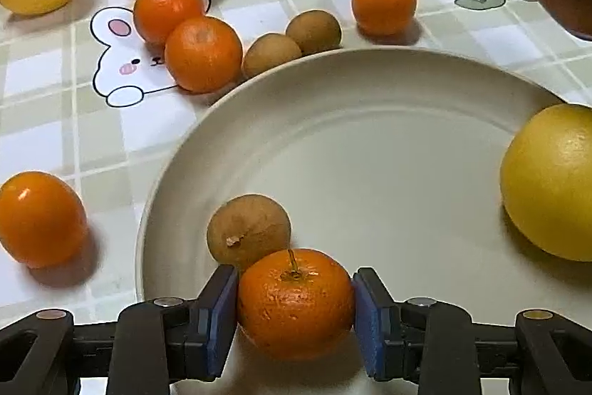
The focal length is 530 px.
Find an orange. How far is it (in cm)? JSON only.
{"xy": [296, 295], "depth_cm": 13.4}
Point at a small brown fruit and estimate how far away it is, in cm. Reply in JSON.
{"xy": [249, 228], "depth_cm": 17.2}
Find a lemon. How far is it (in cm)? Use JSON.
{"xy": [573, 176], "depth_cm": 16.0}
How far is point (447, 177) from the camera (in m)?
0.22
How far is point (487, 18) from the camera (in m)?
0.30
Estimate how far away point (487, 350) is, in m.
0.09
